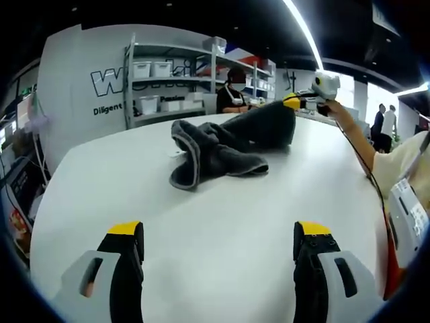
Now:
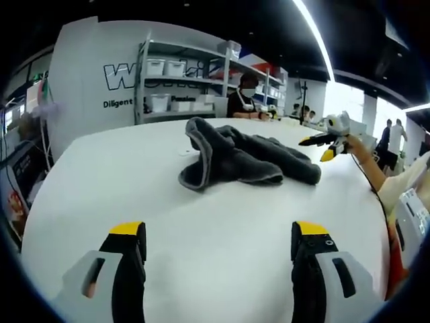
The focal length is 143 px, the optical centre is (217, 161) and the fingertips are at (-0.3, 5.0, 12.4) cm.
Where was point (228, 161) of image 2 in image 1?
[215, 158]
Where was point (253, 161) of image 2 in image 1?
[238, 155]
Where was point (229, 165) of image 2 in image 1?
[216, 161]
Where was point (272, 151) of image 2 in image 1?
[256, 143]
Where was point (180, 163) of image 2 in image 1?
[170, 164]
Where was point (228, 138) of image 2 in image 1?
[212, 135]
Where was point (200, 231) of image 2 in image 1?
[194, 228]
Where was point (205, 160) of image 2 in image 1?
[195, 160]
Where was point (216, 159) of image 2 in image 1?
[204, 157]
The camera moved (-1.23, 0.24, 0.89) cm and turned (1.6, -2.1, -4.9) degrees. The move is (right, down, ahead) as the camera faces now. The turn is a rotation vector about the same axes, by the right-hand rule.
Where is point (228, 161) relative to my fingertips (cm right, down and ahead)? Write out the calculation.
Match in image 1: (215, 158)
Lens distortion: small
With the camera's turn undone = (215, 158) rotated by (-1.6, 2.1, 4.9) degrees = (220, 162)
Parallax in x = 220 - 228 = -8 px, too small to triangulate
Depth: about 28.6 cm
Right of the camera = (x - centre x) * depth / focal length = (228 - 217) * 28.6 / 143 = 2.2 cm
Down from the camera = (y - centre y) * depth / focal length = (161 - 161) * 28.6 / 143 = 0.0 cm
From the fingertips = (right, down, depth) - fingertips = (2.2, 0.0, 28.6) - (-0.3, 5.0, 12.4) = (2.5, -5.0, 16.2) cm
Would closing now pinch that exact spot? no
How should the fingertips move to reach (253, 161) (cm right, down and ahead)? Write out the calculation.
Match in image 1: (238, 155)
Lens distortion: small
With the camera's turn undone = (238, 155) rotated by (-1.6, 2.1, 4.9) degrees = (244, 161)
Parallax in x = 244 - 253 = -9 px, too small to triangulate
Depth: about 28.6 cm
Right of the camera = (x - centre x) * depth / focal length = (253 - 217) * 28.6 / 143 = 7.2 cm
Down from the camera = (y - centre y) * depth / focal length = (161 - 161) * 28.6 / 143 = 0.0 cm
From the fingertips = (right, down, depth) - fingertips = (7.2, 0.0, 28.6) - (-0.3, 5.0, 12.4) = (7.5, -5.0, 16.2) cm
Would closing now pinch that exact spot? no
